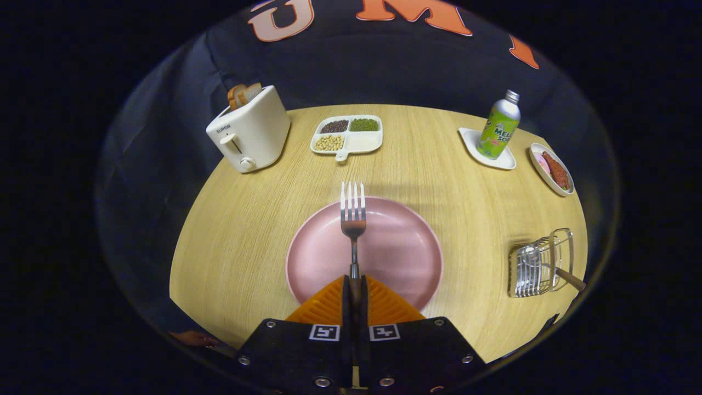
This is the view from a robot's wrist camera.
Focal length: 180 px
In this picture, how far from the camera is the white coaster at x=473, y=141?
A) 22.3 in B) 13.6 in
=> B)
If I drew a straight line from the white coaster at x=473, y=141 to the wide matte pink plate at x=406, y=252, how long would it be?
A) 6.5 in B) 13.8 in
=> B)
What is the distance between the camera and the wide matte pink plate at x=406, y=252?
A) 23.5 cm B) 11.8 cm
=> A)
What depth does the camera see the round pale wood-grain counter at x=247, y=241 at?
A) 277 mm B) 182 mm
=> A)
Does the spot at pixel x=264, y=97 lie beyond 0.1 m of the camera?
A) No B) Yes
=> B)
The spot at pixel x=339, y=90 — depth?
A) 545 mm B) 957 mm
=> A)
